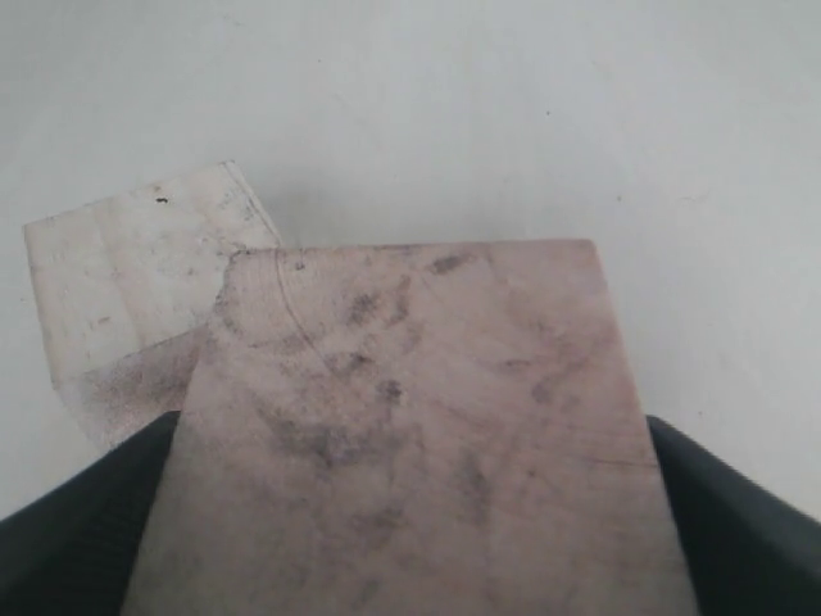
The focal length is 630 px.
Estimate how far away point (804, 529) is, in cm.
8.0
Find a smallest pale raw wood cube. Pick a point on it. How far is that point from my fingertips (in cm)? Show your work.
Where the fingertips would meet: at (405, 451), depth: about 12.0 cm
Smallest pale raw wood cube: at (412, 436), depth: about 9.2 cm
Ahead = object depth - fingertip depth = 9.2 - 12.0 = -2.8 cm
Right of the fingertips: about 0.1 cm
Down from the fingertips: about -1.0 cm
Straight-line distance = sqrt(ahead^2 + right^2 + down^2) = sqrt((-2.8)^2 + 0.1^2 + (-1.0)^2) = 3.0 cm
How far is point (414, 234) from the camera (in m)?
0.252
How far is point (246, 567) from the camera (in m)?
0.082
